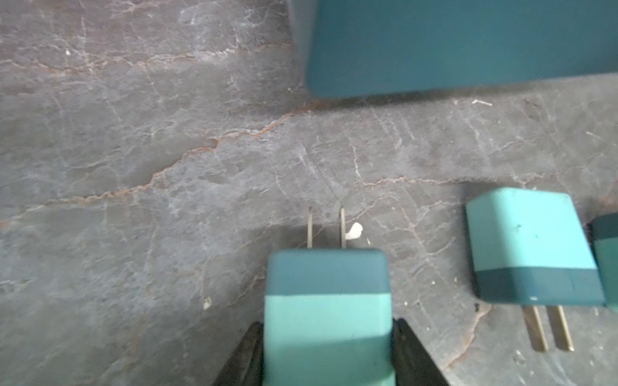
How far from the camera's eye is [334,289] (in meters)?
0.085

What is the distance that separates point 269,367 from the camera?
0.261 feet

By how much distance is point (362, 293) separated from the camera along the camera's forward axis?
8.5cm

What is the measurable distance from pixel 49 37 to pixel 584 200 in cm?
29.3

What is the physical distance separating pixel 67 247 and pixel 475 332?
0.553ft

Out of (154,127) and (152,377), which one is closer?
(152,377)

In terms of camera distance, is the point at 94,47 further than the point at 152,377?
Yes

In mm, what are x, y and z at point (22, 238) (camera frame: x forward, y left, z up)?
(104, 104, -15)

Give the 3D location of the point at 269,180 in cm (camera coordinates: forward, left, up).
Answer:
(12.2, 1.8, 0.6)

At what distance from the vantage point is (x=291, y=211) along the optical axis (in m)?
0.119

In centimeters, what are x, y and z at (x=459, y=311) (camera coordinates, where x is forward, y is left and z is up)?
(11.6, -6.8, -5.0)

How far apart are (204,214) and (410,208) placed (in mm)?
94

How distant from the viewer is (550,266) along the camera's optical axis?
0.322 feet

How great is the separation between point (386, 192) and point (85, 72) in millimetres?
150

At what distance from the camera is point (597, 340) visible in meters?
0.120

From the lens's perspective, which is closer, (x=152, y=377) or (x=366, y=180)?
(x=152, y=377)

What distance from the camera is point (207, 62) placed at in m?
0.137

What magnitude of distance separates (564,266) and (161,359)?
0.156 meters

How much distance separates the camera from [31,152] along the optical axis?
0.114 m

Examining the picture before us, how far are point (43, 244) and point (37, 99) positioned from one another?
61 millimetres

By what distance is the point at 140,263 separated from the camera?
106 mm
